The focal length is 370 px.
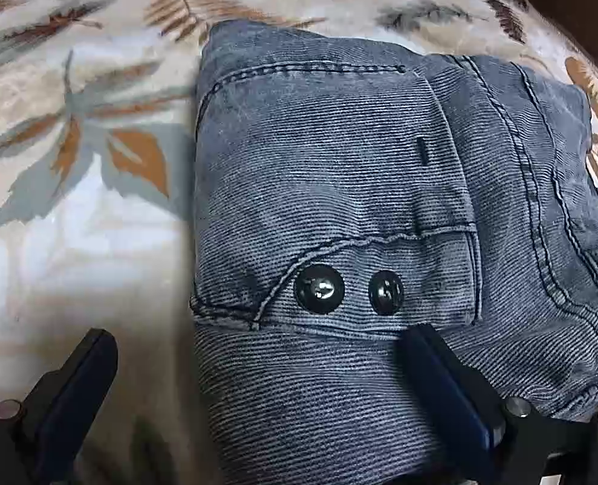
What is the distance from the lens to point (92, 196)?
0.15 meters

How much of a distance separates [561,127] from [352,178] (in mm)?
132

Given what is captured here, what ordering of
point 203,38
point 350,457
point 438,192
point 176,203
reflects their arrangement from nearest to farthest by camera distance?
1. point 350,457
2. point 438,192
3. point 176,203
4. point 203,38

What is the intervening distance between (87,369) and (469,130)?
16.1 centimetres

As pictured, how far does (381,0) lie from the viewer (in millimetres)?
347

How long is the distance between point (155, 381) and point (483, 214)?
0.13 m

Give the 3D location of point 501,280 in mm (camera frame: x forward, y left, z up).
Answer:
(121, -75, -14)

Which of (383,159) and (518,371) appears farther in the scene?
(383,159)

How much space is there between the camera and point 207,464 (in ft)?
0.34

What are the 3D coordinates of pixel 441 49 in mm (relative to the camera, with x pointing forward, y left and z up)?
(293, -138, 175)

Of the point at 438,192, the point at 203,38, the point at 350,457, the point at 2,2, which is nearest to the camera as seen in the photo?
the point at 350,457

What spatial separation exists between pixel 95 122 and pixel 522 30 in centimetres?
53.4

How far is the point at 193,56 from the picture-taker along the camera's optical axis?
0.23 metres

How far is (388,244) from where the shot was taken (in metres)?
0.12

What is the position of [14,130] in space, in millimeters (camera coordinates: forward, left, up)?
(173, 175, 70)

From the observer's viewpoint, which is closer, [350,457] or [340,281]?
[350,457]

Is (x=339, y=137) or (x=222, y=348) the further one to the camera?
(x=339, y=137)

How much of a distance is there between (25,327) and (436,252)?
15.7 cm

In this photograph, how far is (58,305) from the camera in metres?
0.12

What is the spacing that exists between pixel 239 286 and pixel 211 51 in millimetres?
141

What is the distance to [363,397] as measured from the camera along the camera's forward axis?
8.9cm

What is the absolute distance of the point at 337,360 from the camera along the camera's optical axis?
9.8 cm

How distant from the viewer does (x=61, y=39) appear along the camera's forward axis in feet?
0.77
